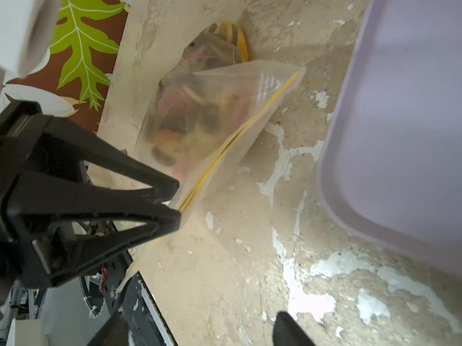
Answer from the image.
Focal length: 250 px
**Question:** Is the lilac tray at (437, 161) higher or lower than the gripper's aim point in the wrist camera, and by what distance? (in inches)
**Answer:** up 1.7 inches

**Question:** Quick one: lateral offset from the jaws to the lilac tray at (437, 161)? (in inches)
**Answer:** right 4.6 inches

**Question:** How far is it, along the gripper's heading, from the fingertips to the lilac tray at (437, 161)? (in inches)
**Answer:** 2.1 inches

